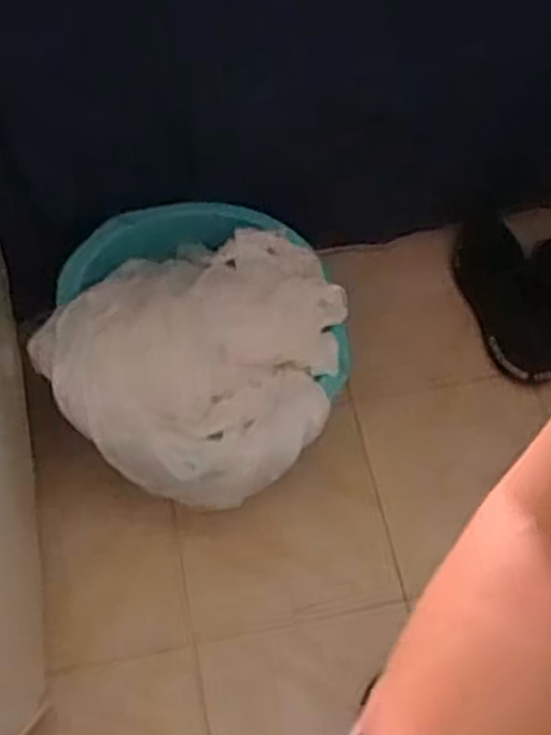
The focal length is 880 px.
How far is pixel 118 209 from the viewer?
131.1cm

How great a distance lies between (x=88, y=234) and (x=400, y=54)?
534mm

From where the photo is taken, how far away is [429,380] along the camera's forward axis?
1448 mm

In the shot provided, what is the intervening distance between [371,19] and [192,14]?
220 millimetres

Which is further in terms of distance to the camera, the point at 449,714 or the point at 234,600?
the point at 234,600

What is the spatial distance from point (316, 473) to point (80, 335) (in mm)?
448

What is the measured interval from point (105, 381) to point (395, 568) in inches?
20.79

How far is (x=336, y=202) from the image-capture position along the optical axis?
4.596 ft

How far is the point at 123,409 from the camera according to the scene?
112.9 cm

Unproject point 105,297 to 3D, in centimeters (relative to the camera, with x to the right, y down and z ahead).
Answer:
(-23.0, -9.8, 118.7)

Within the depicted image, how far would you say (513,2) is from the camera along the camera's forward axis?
1018 mm

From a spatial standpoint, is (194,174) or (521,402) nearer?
(194,174)

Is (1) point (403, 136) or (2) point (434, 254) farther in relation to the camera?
(2) point (434, 254)

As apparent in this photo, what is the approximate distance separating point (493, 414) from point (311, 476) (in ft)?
1.03

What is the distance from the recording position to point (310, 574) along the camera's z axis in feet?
4.33

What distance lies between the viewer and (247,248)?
1.29 meters

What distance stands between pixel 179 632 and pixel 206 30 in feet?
2.67

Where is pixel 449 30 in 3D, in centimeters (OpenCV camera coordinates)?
(21.6, -41.9, 105.3)

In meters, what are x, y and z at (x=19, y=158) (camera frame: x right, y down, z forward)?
(-0.351, -0.289, 1.178)

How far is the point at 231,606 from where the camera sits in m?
1.30

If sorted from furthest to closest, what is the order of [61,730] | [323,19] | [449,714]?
[61,730]
[323,19]
[449,714]

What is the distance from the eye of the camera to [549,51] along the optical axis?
1.10 metres

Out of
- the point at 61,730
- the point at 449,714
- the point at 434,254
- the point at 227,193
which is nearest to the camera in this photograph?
the point at 449,714
